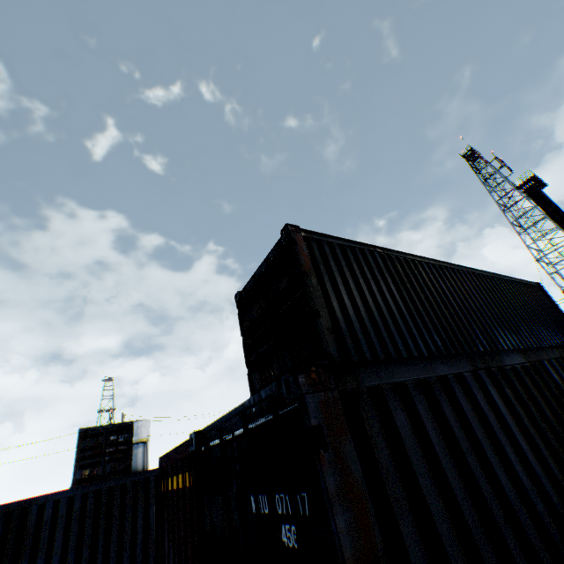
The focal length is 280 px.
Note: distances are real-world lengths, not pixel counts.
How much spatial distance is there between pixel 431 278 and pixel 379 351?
3.39m

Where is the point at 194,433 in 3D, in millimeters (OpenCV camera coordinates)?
(-1054, 1816, 3389)

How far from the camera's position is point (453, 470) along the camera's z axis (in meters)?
2.01

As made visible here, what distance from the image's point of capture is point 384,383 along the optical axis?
2.13m

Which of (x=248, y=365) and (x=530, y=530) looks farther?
(x=248, y=365)

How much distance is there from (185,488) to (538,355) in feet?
16.8

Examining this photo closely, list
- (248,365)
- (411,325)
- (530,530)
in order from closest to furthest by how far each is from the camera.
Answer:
(530,530) → (411,325) → (248,365)

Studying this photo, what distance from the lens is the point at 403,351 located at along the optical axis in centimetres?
481

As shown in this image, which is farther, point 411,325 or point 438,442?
point 411,325

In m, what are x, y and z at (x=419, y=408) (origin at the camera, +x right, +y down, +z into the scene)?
(1.06, 0.98, 2.19)

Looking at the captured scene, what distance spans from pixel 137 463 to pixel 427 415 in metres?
57.1

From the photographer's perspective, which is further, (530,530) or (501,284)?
(501,284)

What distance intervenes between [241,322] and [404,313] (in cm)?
347

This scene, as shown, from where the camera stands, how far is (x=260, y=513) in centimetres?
207

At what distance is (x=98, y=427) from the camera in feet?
50.4

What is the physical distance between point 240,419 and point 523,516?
2.28 metres

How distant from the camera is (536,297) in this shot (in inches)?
407

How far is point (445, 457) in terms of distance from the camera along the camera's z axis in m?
2.04

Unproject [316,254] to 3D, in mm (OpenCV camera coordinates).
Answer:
(635, -506, 5141)

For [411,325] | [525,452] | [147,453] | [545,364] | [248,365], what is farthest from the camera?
[147,453]

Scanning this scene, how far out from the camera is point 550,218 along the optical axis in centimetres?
3506

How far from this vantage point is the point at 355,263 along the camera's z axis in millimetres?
5617

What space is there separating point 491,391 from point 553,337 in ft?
29.2
